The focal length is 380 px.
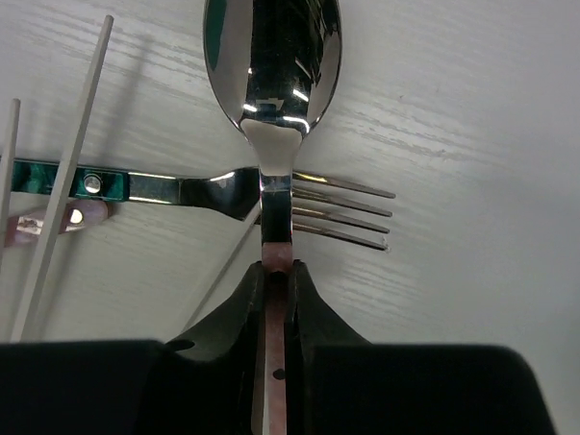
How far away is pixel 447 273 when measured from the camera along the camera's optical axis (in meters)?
0.165

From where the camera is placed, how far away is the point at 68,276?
161 millimetres

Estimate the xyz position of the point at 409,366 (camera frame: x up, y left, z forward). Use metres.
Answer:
(-0.013, -0.010, 0.032)

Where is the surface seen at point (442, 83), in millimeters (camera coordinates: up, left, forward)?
(51, -58, 144)

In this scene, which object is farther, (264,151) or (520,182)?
(520,182)

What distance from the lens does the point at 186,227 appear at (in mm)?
157

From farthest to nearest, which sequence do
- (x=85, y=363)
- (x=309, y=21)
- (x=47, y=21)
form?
(x=47, y=21) > (x=309, y=21) > (x=85, y=363)

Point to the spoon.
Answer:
(271, 56)

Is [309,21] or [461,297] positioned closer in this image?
[309,21]

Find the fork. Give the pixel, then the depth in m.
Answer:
(206, 190), 0.147 m

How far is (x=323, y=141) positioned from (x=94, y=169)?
8.6 cm

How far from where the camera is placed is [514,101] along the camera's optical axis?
14.6cm

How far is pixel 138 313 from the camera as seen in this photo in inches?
6.57

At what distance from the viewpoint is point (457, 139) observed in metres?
0.149

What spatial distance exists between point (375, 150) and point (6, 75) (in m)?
0.140

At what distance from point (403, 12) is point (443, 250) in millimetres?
95

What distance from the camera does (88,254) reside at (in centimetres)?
15.9

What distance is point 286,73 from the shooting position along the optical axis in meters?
0.115

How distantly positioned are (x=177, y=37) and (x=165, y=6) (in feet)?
0.036
